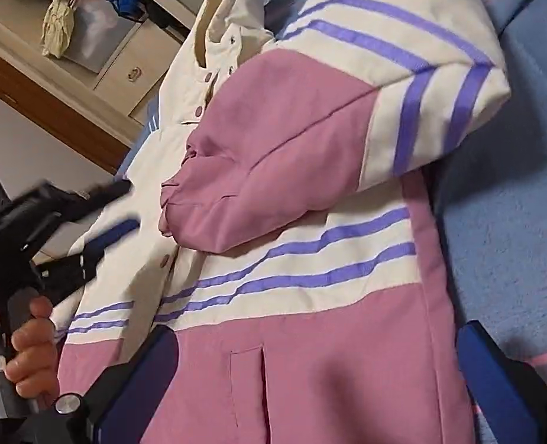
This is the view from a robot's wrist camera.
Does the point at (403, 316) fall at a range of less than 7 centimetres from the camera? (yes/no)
No.

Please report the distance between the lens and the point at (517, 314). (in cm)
About 12.6 centimetres.

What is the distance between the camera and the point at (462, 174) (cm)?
About 17.5 centimetres.

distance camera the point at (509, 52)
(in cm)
About 19.0 centimetres.

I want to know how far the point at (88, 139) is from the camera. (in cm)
About 214.4 centimetres.

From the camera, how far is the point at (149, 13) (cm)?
About 104.8 centimetres.

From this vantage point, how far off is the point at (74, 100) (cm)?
About 127.2 centimetres.

